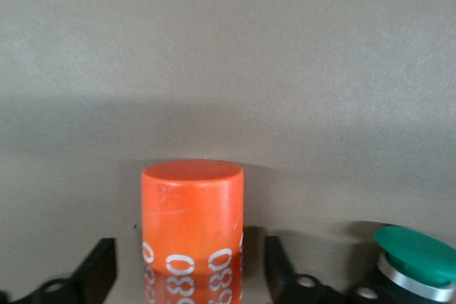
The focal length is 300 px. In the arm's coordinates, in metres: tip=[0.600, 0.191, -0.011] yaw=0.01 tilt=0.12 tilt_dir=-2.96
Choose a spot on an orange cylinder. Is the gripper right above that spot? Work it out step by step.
Orange cylinder: pixel (192, 207)
Where the gripper would land: (190, 248)
Gap right in the picture ≈ 0.008 m
Gap up in the picture ≈ 0.037 m
Picture right, in the arm's axes = (cos(yaw), sin(yaw)) = (cos(0.01), sin(0.01)) = (1.000, 0.010)
Picture up, in the arm's axes = (-sin(yaw), cos(yaw)) = (-0.010, 1.000)
Move = gap right × picture right + gap up × picture up = 0.008 × (1.000, 0.010) + 0.037 × (-0.010, 1.000) = (0.008, 0.037) m
Goal = tip + move = (0.600, 0.191) + (0.008, 0.037) = (0.608, 0.228) m
Distance to move = √(0.008² + 0.037²) = 0.038 m
Lined up (within 0.02 m)? 0.038 ≥ 0.02, so no
